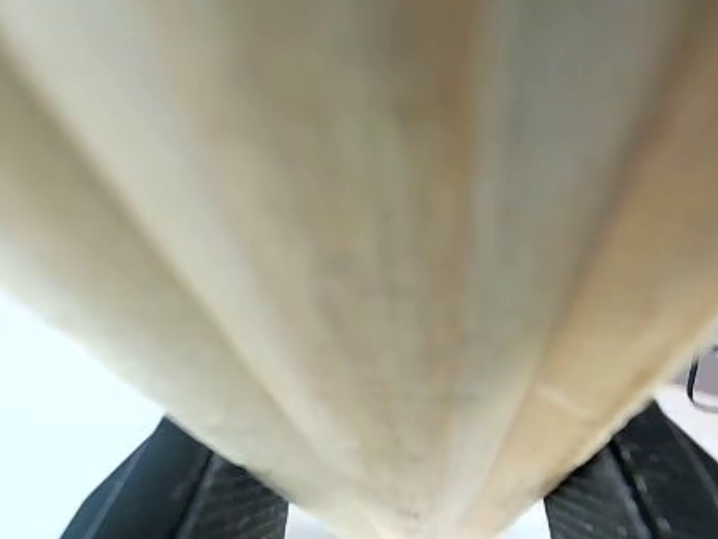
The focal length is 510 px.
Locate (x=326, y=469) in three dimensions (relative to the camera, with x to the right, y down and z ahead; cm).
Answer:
(-0.4, 2.4, 6.0)

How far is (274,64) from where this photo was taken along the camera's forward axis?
5.2 centimetres

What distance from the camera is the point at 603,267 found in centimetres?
4.4

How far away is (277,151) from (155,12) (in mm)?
22

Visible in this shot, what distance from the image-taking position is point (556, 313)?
0.150 ft

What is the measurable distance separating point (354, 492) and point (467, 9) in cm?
5.5

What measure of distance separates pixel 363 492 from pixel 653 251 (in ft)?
0.145

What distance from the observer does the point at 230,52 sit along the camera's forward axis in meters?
0.054

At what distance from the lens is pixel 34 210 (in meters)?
0.066

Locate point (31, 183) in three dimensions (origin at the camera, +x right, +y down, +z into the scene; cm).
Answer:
(-4.0, -1.0, 6.7)

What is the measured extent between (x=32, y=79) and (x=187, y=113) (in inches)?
0.96

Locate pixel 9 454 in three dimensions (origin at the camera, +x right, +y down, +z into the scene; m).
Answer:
(-0.251, 0.134, 0.379)

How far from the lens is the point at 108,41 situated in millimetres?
61

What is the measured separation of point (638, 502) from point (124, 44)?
7.3cm

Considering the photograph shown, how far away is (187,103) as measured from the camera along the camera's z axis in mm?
56

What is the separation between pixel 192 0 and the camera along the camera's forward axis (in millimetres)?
57

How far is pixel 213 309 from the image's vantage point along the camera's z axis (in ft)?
0.170

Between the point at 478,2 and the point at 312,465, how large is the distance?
51 millimetres
